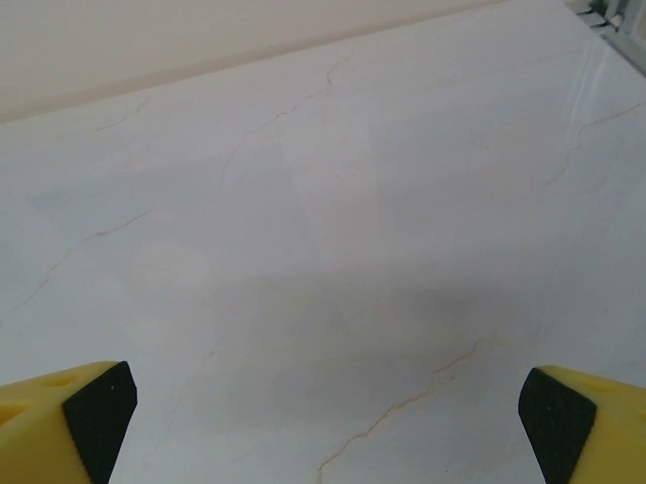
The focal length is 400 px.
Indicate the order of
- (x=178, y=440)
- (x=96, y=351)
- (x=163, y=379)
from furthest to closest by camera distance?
(x=96, y=351) > (x=163, y=379) > (x=178, y=440)

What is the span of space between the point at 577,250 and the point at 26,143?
0.543 meters

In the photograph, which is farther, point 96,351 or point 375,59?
point 375,59

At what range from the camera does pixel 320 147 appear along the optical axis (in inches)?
13.14

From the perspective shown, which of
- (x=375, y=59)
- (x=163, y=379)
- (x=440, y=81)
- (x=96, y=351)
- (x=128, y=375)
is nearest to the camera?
(x=128, y=375)

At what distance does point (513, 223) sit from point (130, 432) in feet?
0.846

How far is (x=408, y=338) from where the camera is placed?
0.718 feet

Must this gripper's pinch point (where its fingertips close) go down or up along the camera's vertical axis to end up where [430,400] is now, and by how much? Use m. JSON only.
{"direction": "down", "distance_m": 0.046}

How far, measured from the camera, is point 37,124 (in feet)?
1.540

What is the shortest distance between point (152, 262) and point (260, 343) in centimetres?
11.6

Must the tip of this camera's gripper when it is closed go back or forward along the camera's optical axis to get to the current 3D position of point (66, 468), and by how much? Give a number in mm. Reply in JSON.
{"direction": "back", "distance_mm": 21}

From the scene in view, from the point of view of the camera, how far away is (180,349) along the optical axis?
0.800ft

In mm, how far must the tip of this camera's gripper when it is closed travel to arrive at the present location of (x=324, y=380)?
127

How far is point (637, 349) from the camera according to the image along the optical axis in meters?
0.191

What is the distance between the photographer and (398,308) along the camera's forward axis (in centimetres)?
23.1

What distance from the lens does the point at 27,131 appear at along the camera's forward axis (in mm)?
464

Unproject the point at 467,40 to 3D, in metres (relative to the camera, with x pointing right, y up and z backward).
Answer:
(0.144, 0.198, -0.386)

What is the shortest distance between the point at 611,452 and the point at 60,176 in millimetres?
459

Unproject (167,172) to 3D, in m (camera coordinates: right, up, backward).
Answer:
(-0.139, 0.062, -0.357)

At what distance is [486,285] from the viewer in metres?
0.228

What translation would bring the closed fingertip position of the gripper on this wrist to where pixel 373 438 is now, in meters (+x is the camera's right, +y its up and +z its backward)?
(0.024, -0.062, -0.098)

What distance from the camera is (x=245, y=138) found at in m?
0.364

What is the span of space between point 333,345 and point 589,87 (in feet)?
0.941

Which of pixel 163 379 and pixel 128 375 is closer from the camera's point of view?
pixel 128 375

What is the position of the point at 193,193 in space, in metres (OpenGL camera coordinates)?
(-0.107, 0.041, -0.332)

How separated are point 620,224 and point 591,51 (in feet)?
0.632
